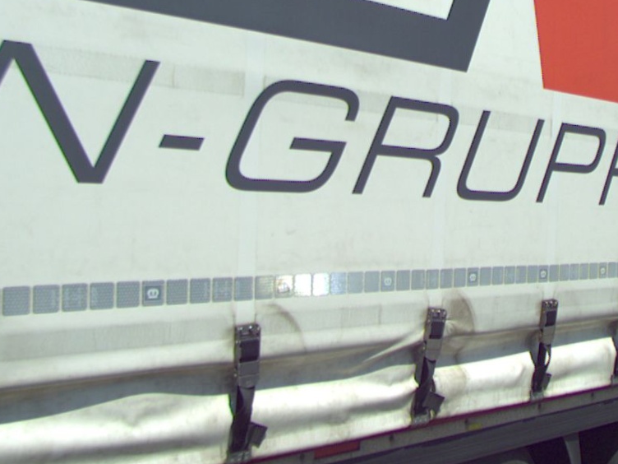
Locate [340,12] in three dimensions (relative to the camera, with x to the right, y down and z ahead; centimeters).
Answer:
(7, -46, 176)

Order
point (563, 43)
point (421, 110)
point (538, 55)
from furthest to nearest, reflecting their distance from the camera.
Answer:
point (563, 43)
point (538, 55)
point (421, 110)

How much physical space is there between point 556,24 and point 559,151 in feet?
1.20

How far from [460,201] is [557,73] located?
0.73 m

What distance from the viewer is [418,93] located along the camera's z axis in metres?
1.82

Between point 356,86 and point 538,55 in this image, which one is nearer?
point 356,86

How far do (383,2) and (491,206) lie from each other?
647 millimetres

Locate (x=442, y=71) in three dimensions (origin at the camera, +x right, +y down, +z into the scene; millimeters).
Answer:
(316, -363, 1899)

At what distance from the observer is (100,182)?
1.61m

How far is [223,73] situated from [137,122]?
21 centimetres

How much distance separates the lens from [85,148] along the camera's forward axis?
4.96 feet

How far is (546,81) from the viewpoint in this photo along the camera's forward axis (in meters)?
2.35

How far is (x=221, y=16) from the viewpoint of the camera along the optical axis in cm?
161

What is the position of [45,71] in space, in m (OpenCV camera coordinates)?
(-0.47, -0.28, 1.51)

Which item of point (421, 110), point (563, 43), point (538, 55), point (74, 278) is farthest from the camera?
point (563, 43)

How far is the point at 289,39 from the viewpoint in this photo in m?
1.73

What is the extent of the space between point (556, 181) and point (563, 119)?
0.20 metres

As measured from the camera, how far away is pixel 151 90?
1684 millimetres

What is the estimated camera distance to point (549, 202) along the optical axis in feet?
7.79

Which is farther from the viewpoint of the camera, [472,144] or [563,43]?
[563,43]

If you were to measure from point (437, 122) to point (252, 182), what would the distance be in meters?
0.47

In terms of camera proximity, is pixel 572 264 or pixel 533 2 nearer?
pixel 533 2

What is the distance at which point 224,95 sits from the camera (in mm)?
1618
